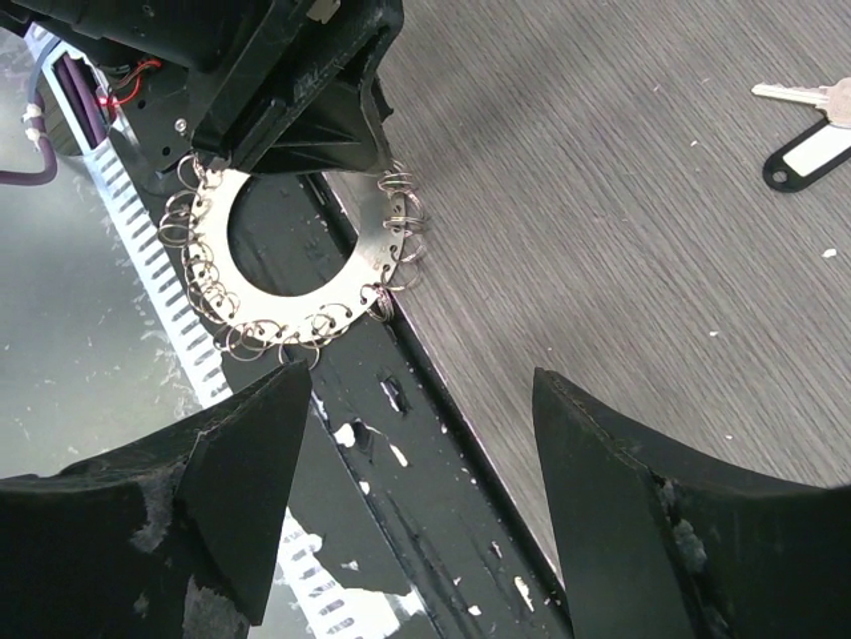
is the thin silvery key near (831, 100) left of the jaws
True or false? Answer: False
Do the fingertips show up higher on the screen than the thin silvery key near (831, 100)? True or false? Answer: False
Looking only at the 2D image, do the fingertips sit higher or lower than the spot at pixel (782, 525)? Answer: Higher
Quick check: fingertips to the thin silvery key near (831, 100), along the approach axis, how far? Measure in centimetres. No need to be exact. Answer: Approximately 15 centimeters
